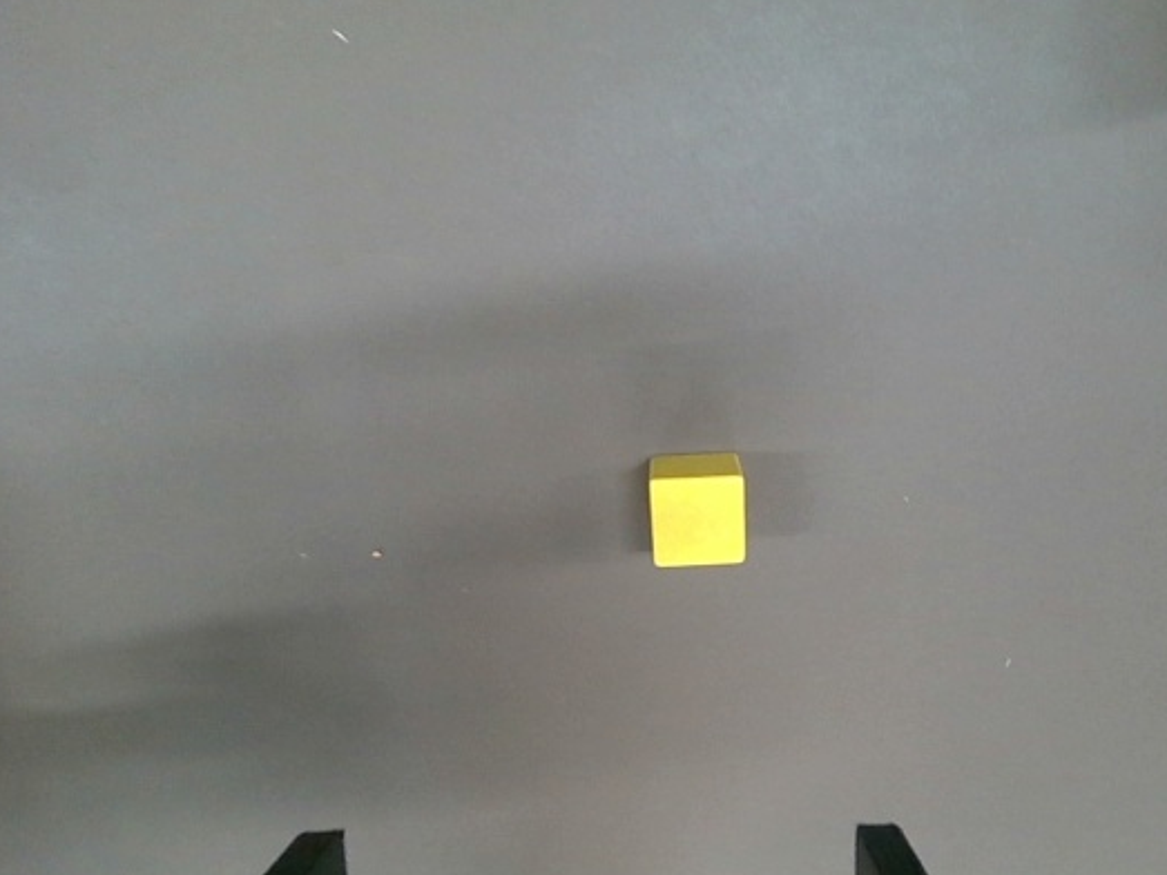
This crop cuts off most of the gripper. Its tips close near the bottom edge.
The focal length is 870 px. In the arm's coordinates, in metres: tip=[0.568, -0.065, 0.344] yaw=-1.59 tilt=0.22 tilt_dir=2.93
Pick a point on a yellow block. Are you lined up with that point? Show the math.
Yellow block: pixel (695, 489)
Where the gripper would land: (659, 437)
Gap right in the image ≈ 0.019 m
Gap up in the image ≈ -0.018 m
Image right, in the arm's axes = (cos(yaw), sin(yaw)) = (cos(-1.59), sin(-1.59)) = (-0.019, -1.000)
Image up, in the arm's axes = (-sin(yaw), cos(yaw)) = (1.000, -0.019)
Move = gap right · image right + gap up · image up = 0.019 · (-0.019, -1.000) + (-0.018) · (1.000, -0.019) = (-0.018, -0.019) m
Goal = tip + move = (0.568, -0.065) + (-0.018, -0.019) = (0.550, -0.084) m
Length of the move = √((-0.018)² + (-0.019)²) = 0.026 m
Lined up (within 0.02 m)? 0.026 ≥ 0.02, so no
